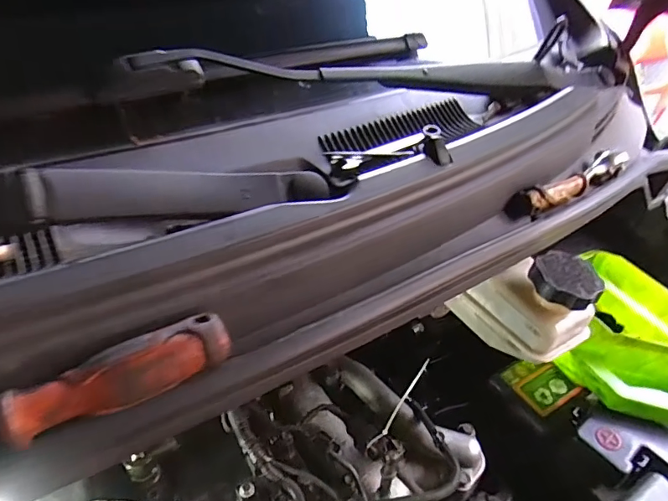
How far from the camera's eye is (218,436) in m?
0.48

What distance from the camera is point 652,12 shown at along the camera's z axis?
0.64 metres

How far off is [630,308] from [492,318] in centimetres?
28.6

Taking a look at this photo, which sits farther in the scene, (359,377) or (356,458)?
(359,377)

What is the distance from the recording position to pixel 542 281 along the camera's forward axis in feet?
1.37

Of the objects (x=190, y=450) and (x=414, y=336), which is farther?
(x=414, y=336)

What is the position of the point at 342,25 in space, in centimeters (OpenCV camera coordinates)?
(2.3, -62.5, 133.9)

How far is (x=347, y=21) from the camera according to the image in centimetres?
133.9

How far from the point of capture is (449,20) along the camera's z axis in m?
1.51

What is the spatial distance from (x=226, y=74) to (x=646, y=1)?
0.59 metres

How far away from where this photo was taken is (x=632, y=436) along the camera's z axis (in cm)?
50.0

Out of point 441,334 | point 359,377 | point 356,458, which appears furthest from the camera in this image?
point 441,334

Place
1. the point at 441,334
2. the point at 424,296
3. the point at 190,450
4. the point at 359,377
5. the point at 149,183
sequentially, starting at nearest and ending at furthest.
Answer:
the point at 149,183, the point at 424,296, the point at 190,450, the point at 359,377, the point at 441,334

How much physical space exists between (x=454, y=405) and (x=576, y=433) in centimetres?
23.1

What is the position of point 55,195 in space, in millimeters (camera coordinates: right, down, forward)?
(-160, -32, 278)

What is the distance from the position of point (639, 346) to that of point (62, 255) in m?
0.55

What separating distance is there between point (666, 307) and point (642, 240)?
217mm

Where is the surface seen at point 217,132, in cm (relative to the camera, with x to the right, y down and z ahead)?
(-9.3, -9.4, 38.3)

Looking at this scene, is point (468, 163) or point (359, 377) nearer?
point (468, 163)

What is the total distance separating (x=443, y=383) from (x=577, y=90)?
0.44 meters

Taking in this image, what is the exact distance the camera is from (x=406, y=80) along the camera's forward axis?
0.45 m

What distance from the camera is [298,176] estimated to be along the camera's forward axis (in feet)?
1.21

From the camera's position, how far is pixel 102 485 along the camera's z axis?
442 millimetres
